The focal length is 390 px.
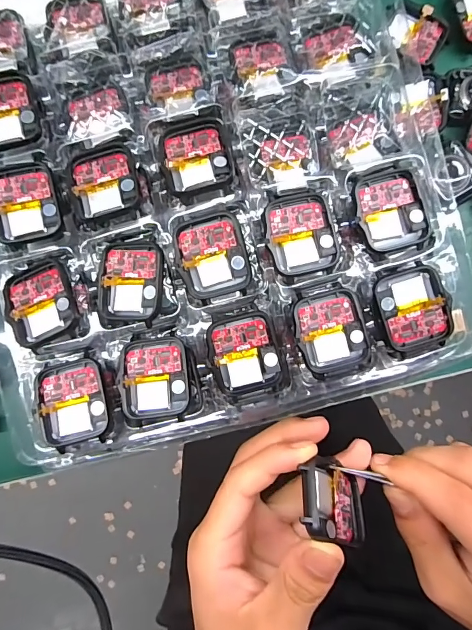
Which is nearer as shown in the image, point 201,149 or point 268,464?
point 268,464

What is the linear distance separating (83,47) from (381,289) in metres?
0.226

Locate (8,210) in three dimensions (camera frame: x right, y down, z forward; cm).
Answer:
(-12.8, -5.9, 22.0)

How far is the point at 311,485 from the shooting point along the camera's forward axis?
7.21 inches

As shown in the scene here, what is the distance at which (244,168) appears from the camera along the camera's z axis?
0.222 meters

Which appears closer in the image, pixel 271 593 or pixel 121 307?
pixel 271 593

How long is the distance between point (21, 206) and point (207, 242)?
4.28 inches

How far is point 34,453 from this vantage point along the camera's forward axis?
8.37 inches

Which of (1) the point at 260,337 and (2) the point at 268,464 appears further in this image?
(1) the point at 260,337

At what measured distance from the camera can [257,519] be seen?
0.225 metres

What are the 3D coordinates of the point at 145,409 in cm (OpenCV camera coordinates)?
(-4.9, 5.2, 21.4)

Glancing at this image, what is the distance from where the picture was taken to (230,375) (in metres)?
0.217

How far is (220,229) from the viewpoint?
0.211 metres

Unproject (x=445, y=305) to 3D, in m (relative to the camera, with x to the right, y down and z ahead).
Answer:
(0.115, -0.005, 0.213)

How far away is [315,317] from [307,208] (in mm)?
61

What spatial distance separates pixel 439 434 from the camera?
0.992 m

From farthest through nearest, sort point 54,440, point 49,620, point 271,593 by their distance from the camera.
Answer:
point 49,620 > point 54,440 > point 271,593

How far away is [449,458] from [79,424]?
0.634ft

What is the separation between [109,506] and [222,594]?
0.894m

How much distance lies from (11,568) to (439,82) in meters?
1.228

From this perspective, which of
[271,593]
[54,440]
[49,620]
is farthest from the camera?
[49,620]

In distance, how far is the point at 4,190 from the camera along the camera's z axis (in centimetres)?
21.9

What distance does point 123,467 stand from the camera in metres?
0.994
